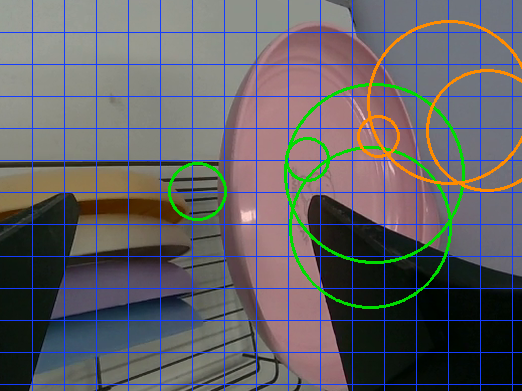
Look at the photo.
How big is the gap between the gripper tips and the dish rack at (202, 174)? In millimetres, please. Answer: 360 mm
